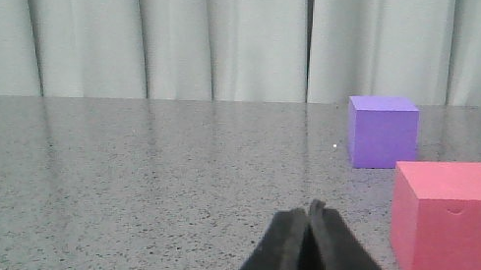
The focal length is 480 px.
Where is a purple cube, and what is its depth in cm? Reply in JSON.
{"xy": [382, 122], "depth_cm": 46.3}
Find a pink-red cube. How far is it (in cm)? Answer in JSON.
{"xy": [456, 213], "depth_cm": 27.4}
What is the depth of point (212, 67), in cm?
71.3
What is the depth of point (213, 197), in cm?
40.5
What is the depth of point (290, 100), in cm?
72.4
